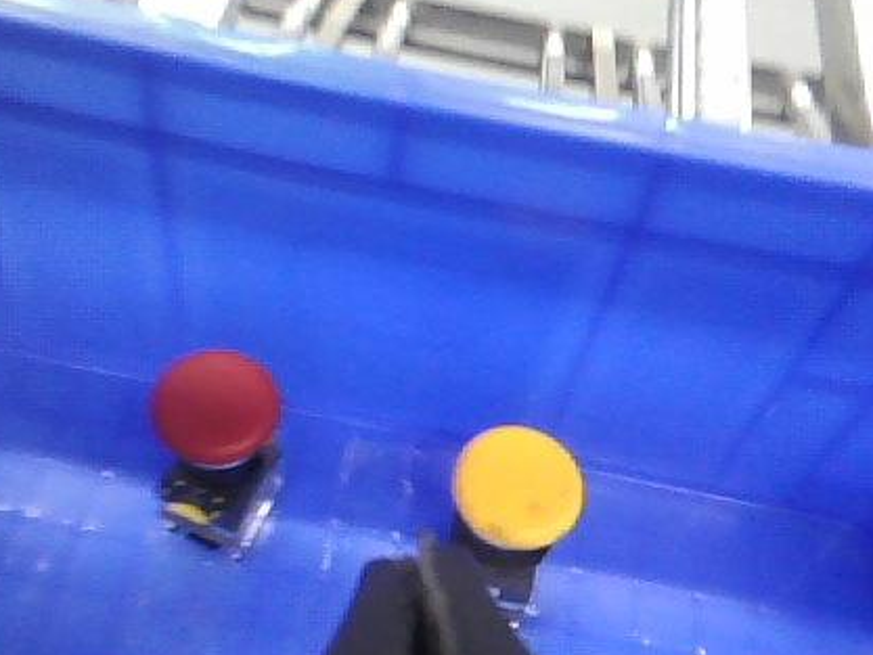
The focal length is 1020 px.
Would the red button located at <218, 398> be cut away before the middle if you cropped the photo bit by bit from its right side?
no

Which side edge, right or left, could the red button located at <218, 398> reach only after the longer sideways trip?
right

